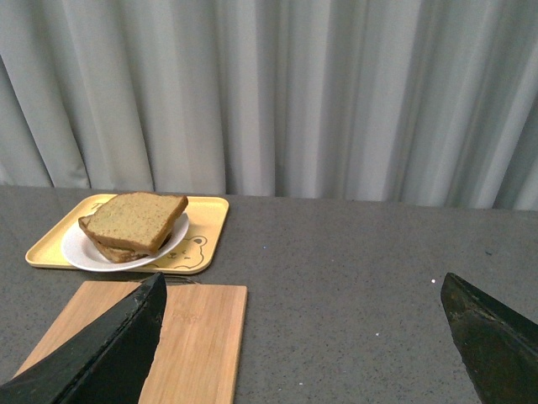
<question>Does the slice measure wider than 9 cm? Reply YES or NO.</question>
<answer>YES.</answer>
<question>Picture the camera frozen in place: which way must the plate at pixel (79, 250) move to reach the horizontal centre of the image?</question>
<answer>right</answer>
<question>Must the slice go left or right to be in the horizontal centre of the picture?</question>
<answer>right</answer>
